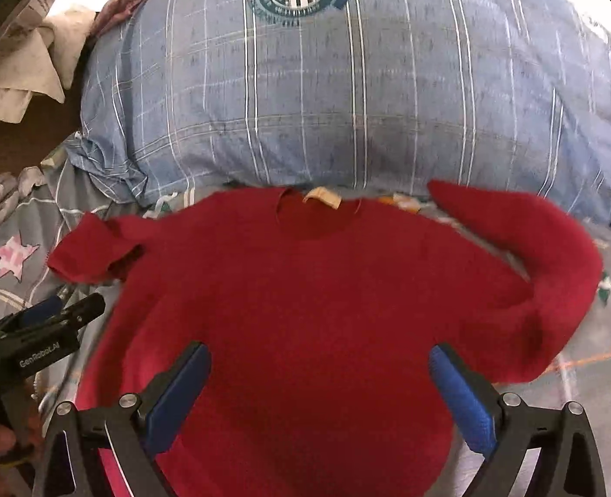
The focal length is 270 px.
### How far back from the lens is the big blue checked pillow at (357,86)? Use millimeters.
About 310 millimeters from the camera.

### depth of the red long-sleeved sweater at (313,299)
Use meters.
Maybe 0.200 meters.

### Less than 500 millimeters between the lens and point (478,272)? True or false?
true

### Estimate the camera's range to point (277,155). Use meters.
Around 0.374 meters.

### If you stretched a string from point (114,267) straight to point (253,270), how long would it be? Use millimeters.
189 millimeters

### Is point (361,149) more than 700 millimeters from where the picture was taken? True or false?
false

